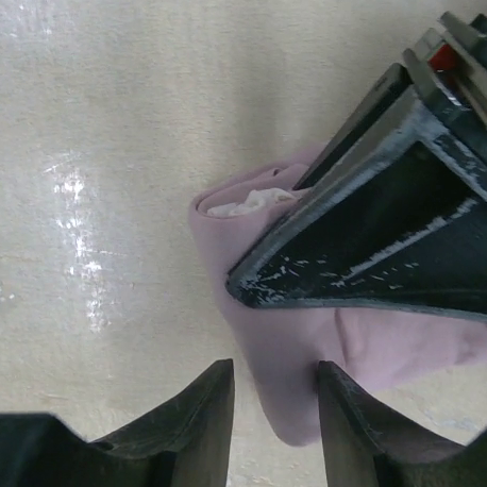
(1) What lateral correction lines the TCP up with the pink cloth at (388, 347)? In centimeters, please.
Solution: Right: 4.3 cm.
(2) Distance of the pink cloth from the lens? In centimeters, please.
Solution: 17.8 cm.
